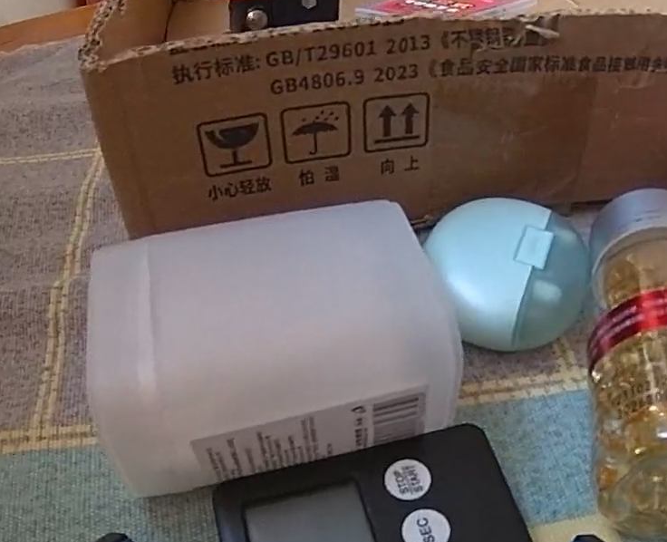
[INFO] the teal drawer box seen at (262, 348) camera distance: no teal drawer box visible
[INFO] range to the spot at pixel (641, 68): 19.8 centimetres
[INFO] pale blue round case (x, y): (505, 285)
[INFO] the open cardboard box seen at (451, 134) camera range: 20.6 centimetres
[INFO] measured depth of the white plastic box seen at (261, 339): 14.4 centimetres
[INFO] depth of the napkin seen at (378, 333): no napkin visible
